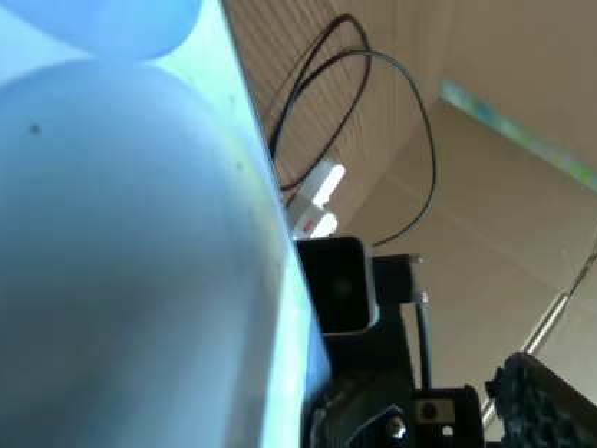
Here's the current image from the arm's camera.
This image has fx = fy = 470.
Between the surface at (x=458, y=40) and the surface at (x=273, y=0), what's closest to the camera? surface at (x=273, y=0)
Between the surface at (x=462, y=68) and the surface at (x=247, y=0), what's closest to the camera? surface at (x=247, y=0)
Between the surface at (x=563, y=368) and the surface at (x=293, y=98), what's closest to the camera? surface at (x=293, y=98)
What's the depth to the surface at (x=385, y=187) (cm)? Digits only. 99.2
